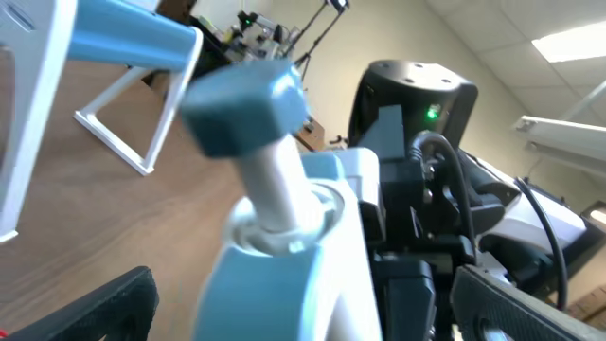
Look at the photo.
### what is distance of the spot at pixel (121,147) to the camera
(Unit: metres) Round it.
It's about 0.6 m away.

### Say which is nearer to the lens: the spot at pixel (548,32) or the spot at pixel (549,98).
The spot at pixel (548,32).

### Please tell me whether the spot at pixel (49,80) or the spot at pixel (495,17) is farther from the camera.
The spot at pixel (495,17) is further away.

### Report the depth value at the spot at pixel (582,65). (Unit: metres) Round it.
Maybe 3.7 m.

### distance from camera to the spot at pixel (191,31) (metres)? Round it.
Its depth is about 0.5 m.

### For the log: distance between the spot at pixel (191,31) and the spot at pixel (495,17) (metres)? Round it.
4.9 m

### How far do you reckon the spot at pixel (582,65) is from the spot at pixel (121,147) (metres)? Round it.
Around 5.1 m.

